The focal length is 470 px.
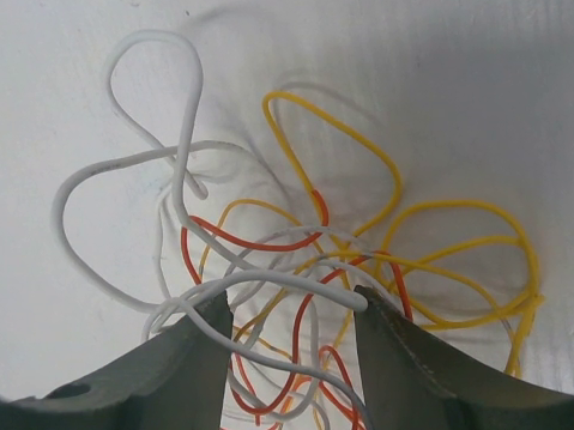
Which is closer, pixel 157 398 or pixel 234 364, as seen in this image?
pixel 157 398

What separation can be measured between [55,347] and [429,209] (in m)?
0.30

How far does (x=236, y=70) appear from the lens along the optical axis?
15.2cm

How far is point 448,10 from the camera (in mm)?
112

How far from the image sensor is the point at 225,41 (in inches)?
5.91

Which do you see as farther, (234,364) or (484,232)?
(234,364)

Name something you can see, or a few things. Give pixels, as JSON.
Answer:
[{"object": "cables", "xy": [307, 248]}]

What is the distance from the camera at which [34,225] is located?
0.886ft

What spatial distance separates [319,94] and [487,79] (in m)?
0.05

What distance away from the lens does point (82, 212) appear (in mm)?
237

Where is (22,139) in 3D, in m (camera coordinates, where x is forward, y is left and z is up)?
(0.240, 0.134, 0.038)

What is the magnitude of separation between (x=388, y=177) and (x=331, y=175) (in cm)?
1.9

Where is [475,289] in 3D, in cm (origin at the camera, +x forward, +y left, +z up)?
(13.5, -5.5, -2.2)

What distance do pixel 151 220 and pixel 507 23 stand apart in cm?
15.6

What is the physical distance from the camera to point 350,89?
0.13m

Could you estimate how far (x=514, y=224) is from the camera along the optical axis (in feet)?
0.40

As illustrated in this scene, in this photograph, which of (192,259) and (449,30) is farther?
(192,259)

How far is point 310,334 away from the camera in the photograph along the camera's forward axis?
0.597ft
